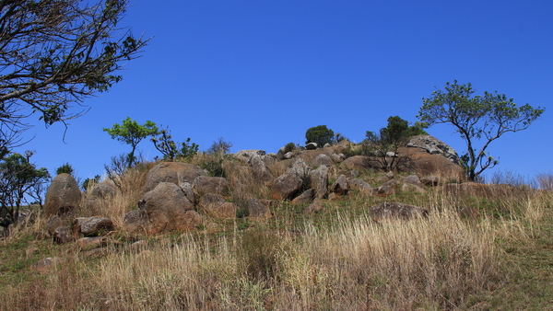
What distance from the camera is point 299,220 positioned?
10.7 meters

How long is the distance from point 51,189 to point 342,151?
50.3 ft

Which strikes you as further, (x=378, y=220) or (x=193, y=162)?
(x=193, y=162)

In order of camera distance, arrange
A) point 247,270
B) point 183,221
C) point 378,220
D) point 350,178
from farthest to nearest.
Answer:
point 350,178 > point 183,221 > point 378,220 > point 247,270

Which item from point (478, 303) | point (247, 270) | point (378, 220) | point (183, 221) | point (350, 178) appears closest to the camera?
point (478, 303)

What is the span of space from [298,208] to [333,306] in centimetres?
680

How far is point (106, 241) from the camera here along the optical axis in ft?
33.0

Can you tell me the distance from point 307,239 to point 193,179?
827cm

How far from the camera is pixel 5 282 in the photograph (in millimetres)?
8031

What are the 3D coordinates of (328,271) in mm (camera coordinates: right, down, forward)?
(798, 1787, 6457)

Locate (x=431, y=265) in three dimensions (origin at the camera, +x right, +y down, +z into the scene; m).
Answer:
(2.30, 1.63, 6.24)

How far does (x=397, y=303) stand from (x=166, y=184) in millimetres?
7767

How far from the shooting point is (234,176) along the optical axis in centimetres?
1549

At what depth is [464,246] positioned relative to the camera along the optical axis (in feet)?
21.3

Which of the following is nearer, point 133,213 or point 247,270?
point 247,270

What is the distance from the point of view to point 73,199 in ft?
46.5

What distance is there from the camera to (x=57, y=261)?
8.54 meters

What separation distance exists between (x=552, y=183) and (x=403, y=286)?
849cm

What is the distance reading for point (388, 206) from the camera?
391 inches

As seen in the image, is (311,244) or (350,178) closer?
(311,244)

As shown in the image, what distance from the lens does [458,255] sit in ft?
21.1

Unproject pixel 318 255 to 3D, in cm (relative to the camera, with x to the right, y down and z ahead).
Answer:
(69, 164, 691)

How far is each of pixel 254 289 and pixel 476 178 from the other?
1567cm
